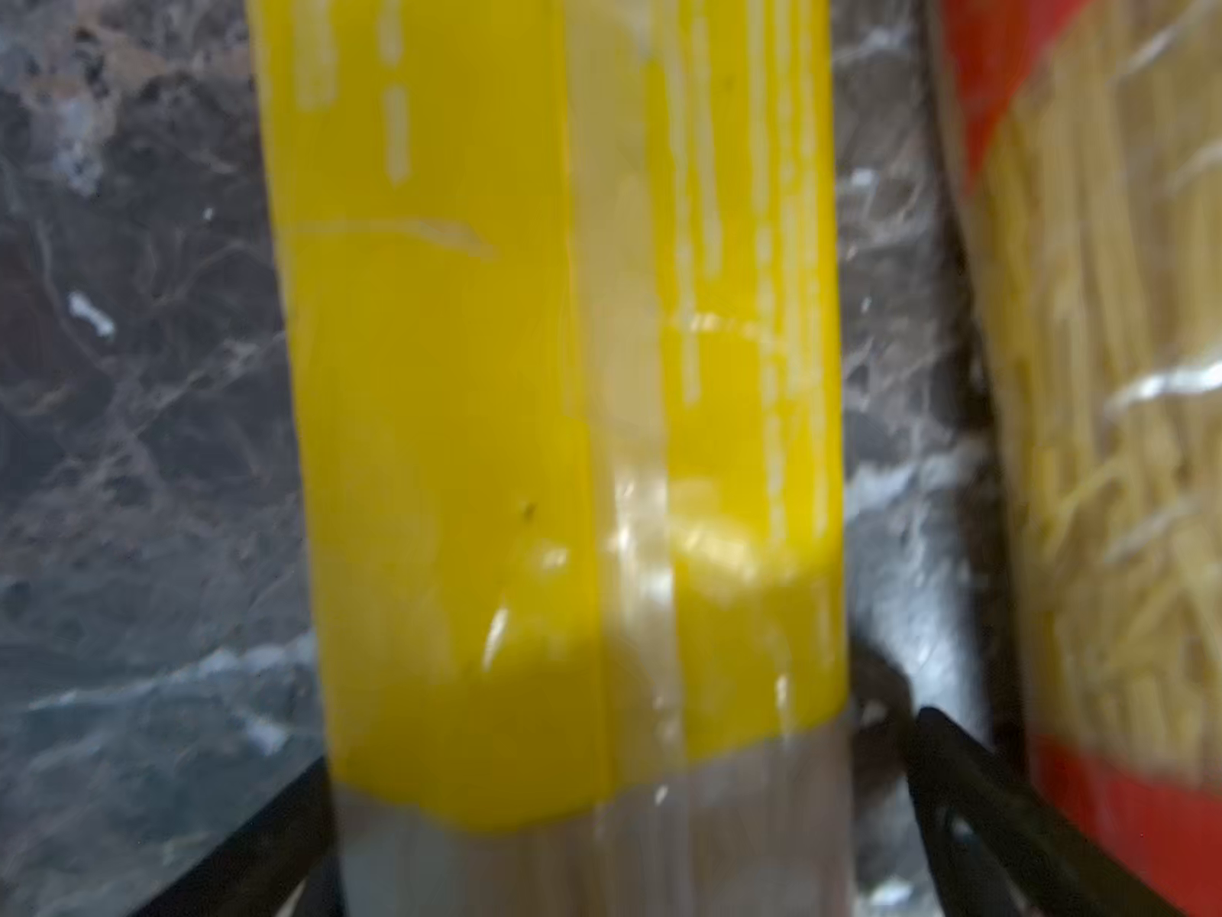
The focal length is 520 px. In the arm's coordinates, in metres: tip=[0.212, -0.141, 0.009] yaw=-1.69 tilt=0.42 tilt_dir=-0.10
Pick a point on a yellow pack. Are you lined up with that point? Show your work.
Yellow pack: at (558, 399)
Where the gripper would land: (645, 740)
Offset right in the image ≈ -0.010 m
Offset up in the image ≈ 0.057 m
Image right, in the arm's axes = (cos(yaw), sin(yaw)) = (cos(-1.69), sin(-1.69)) = (-0.119, -0.993)
Image up, in the arm's axes = (-sin(yaw), cos(yaw)) = (0.993, -0.119)
Move = offset right * image right + offset up * image up = -0.010 * (-0.119, -0.993) + 0.057 * (0.993, -0.119) = (0.058, 0.003) m
Goal = tip + move = (0.212, -0.141) + (0.058, 0.003) = (0.270, -0.138) m
Distance to move = sqrt(0.058^2 + 0.003^2) = 0.058 m
Lined up (within 0.02 m)? 0.058 >= 0.02, so no
